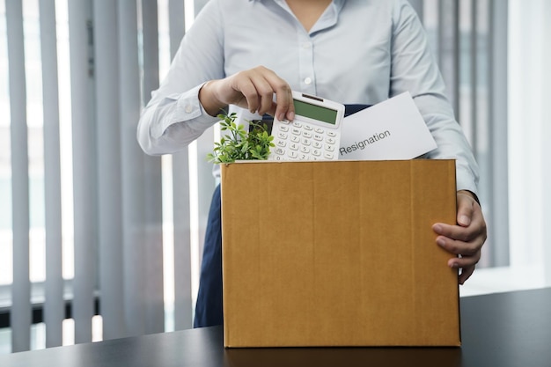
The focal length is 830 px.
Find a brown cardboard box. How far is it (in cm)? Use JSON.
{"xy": [337, 253], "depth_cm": 115.3}
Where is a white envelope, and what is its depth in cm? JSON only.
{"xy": [386, 132], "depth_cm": 132.9}
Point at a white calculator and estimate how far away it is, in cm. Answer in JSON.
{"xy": [309, 130], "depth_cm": 124.4}
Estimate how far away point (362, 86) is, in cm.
169.9
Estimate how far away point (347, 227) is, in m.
1.15
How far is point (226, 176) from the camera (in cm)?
115.2
